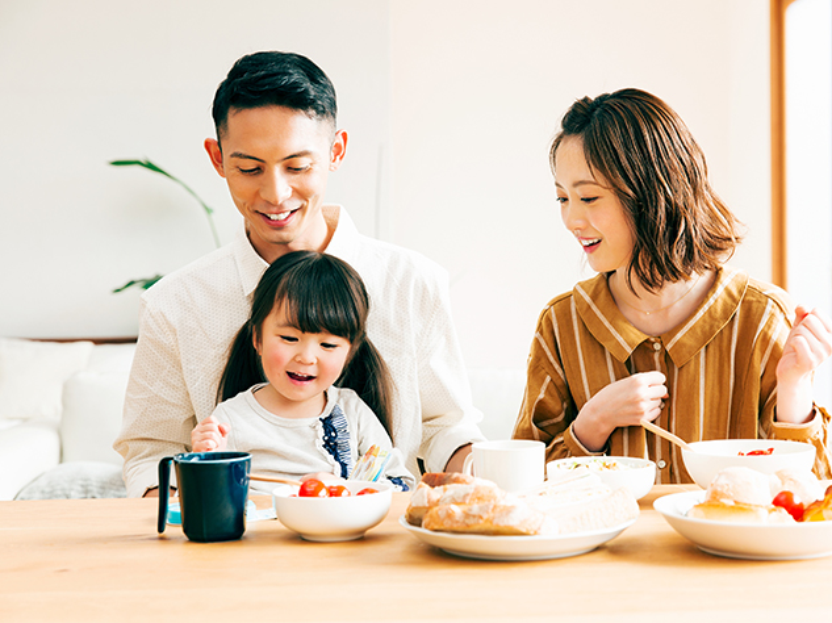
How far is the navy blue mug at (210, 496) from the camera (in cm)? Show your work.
Edges: (158, 496), (247, 496)
True span ≈ 9.6 cm
Span in the image = 247 − 158 = 89 px
Focal length ≈ 840 px
Distance from the camera = focal length × true span / span in the image = 840 × 9.6 / 89 = 90.6 cm
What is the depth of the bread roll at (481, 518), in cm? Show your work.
Edges: (421, 524), (558, 525)
True span ≈ 12.7 cm
Span in the image = √((558 − 421)² + (525 − 524)²) = 137 px
Distance from the camera = focal length × true span / span in the image = 840 × 12.7 / 137 = 77.9 cm
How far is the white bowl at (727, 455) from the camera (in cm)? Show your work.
Edges: (686, 469), (813, 445)
True span ≈ 15.6 cm
Span in the image = √((813 − 686)² + (469 − 445)²) = 129 px
Distance from the camera = focal length × true span / span in the image = 840 × 15.6 / 129 = 101.6 cm
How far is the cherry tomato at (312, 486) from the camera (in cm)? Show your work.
Edges: (298, 492), (327, 493)
True span ≈ 3.2 cm
Span in the image = √((327 − 298)² + (493 − 492)²) = 29 px
Distance from the camera = focal length × true span / span in the image = 840 × 3.2 / 29 = 92.7 cm
